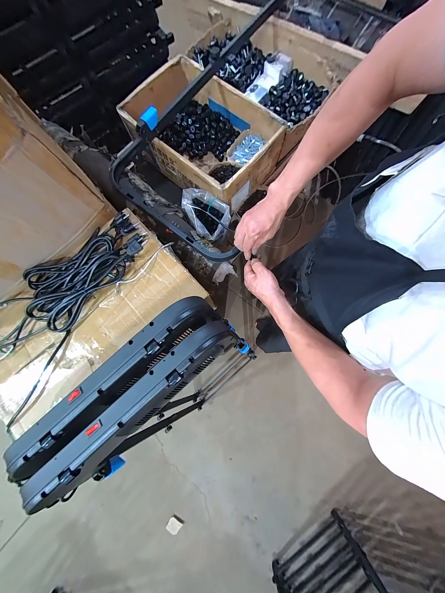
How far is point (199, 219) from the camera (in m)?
0.61
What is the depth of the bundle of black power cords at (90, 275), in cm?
47.2
